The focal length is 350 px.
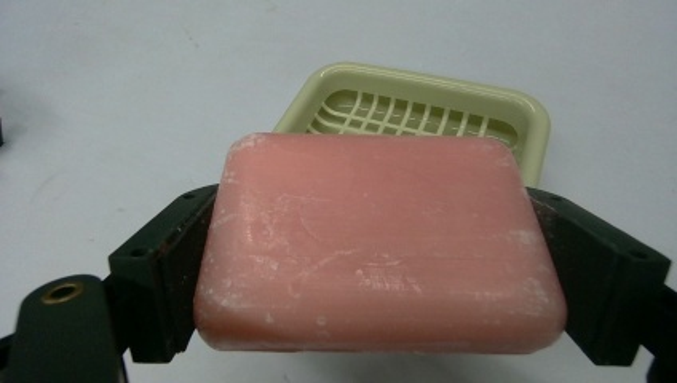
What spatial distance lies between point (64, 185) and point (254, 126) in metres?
0.131

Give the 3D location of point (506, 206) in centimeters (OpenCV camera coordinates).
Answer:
(3.7, 0.3, 7.5)

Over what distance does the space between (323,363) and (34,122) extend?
29.1cm

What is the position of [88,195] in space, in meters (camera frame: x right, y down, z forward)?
(-0.158, 0.003, 0.218)

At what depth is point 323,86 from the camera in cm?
19.3

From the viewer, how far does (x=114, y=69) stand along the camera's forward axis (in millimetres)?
289

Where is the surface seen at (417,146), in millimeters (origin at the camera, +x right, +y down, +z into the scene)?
(19, -11, 85)

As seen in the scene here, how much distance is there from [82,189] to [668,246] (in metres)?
0.315

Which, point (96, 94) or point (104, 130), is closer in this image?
point (104, 130)

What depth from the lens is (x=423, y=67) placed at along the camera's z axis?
0.229 metres

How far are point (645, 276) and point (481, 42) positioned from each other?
0.210m

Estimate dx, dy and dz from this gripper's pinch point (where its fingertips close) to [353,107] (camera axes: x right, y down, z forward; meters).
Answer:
(0.000, -0.055, 0.088)

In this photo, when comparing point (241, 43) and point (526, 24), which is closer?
point (526, 24)

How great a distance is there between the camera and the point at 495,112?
168mm

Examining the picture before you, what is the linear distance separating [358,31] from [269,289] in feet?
0.798

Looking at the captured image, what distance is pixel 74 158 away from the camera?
23.8 cm

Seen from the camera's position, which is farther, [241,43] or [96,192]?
[241,43]

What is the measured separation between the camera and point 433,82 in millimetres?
175

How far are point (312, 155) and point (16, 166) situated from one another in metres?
0.274

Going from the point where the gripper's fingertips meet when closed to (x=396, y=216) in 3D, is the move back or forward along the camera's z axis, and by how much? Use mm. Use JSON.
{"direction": "back", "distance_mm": 39}

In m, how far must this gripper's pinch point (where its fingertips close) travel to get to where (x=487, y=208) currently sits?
0.044

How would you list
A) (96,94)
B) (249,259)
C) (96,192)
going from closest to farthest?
(249,259) < (96,192) < (96,94)

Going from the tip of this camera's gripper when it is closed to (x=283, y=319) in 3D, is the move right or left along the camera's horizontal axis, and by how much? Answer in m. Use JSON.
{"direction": "left", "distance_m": 0.019}

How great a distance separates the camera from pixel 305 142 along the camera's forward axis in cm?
8.5

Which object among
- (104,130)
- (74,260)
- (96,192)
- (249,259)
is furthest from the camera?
(104,130)

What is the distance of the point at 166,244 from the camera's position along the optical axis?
0.223 feet

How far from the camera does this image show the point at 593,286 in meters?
0.069
